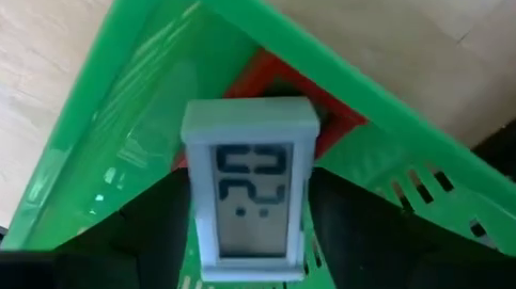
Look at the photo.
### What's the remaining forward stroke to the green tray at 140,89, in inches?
~1.1 inches

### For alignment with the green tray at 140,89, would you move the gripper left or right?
left

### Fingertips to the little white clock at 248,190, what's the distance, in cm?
~1.0 centimetres

